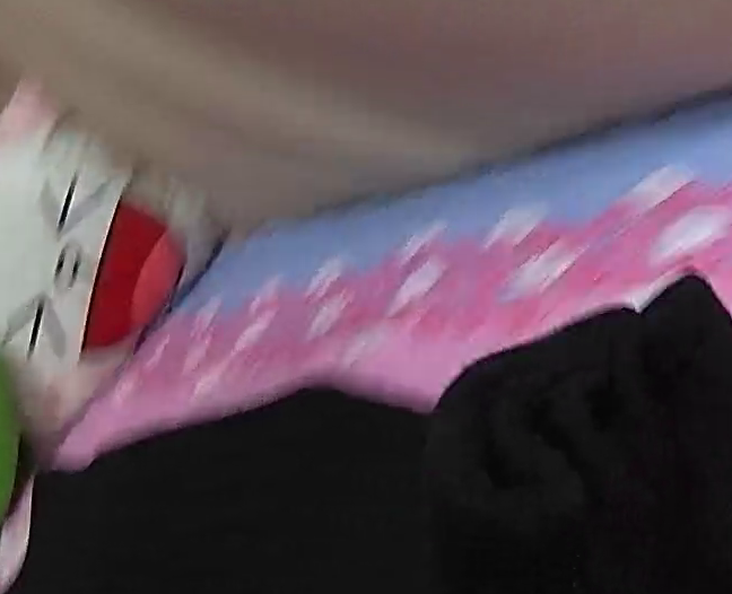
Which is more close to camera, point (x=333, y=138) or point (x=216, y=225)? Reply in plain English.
Pretty sure it's point (x=333, y=138).
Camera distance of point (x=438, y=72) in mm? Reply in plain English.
It's roughly 466 mm from the lens.
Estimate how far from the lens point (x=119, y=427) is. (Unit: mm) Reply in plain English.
About 658 mm from the camera.
